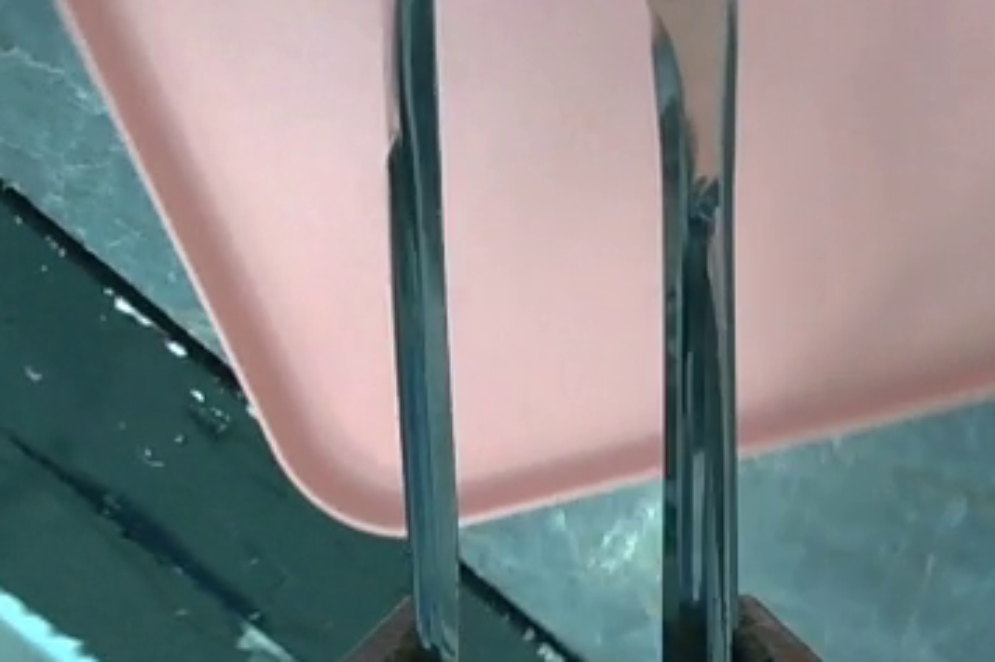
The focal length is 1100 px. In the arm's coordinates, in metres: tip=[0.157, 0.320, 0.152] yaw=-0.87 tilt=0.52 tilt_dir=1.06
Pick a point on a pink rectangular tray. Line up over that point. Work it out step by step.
Pink rectangular tray: pixel (940, 166)
Where the gripper would land: (691, 350)
Error right in the picture: about 0.055 m
Error up in the picture: about 0.047 m
Picture right, in the arm's axes = (cos(yaw), sin(yaw)) = (cos(-0.87), sin(-0.87)) = (0.645, -0.764)
Picture up, in the arm's axes = (-sin(yaw), cos(yaw)) = (0.764, 0.645)
Move = error right * picture right + error up * picture up = 0.055 * (0.645, -0.764) + 0.047 * (0.764, 0.645) = (0.071, -0.012) m
Target = tip + move = (0.157, 0.320) + (0.071, -0.012) = (0.228, 0.308) m
Distance to move = sqrt(0.071^2 + (-0.012)^2) = 0.072 m
Already lined up (within 0.02 m)? 0.072 >= 0.02, so no
